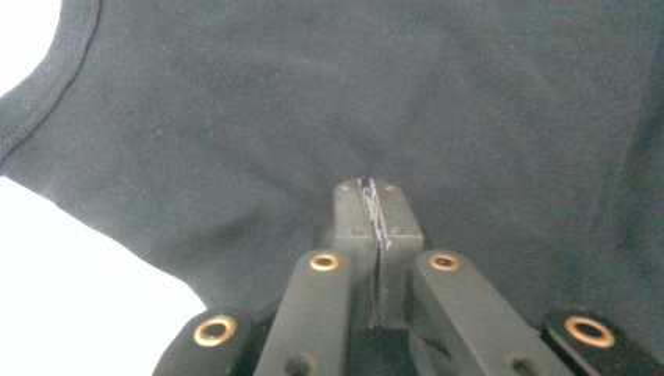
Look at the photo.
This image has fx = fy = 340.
[request] Who's closer to the camera, pixel (511, 25) or pixel (165, 276)?
[reply] Pixel (165, 276)
[request] Checking: how far is pixel (533, 85) from my camera right now? Measure in cm. A rough figure will do. Spell it out.
[reply] Fifteen centimetres
[request] How much distance lies between pixel (165, 276) and pixel (516, 74), point to point? Measure in cm. A rough figure will do. Spell it out.
[reply] Sixteen centimetres
[request] Is the gap between the camera and pixel (613, 334) smaller than 2.4 centimetres?
[reply] Nope
[request] Could you estimate how far pixel (75, 353) is from the camera? Measure in cm. A rough figure will do. Spell it out.
[reply] Ten centimetres
[request] Distance of pixel (516, 74) from the lens? Measure in cm. A rough figure will do. Spell it out.
[reply] Fifteen centimetres
[request] I want to know how far pixel (232, 22) is from the camera. Measure in cm. A rough figure will do. Spell it out.
[reply] Fourteen centimetres
